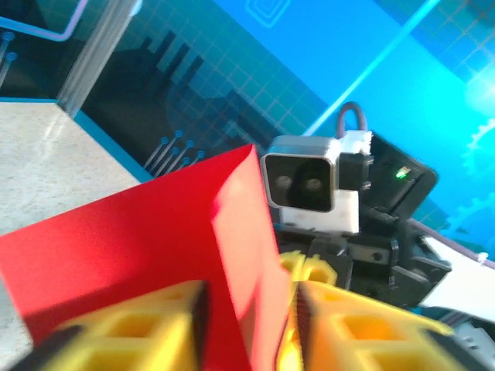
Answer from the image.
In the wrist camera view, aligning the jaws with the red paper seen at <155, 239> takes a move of one inch left and one inch up.
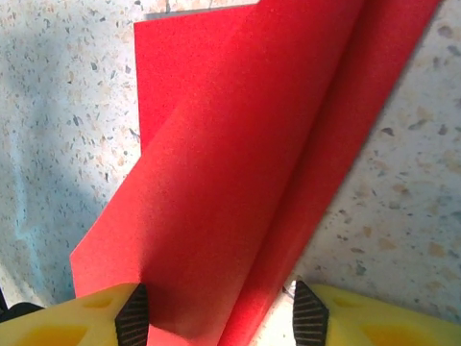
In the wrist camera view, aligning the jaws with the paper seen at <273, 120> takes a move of zero inches right and two inches up.
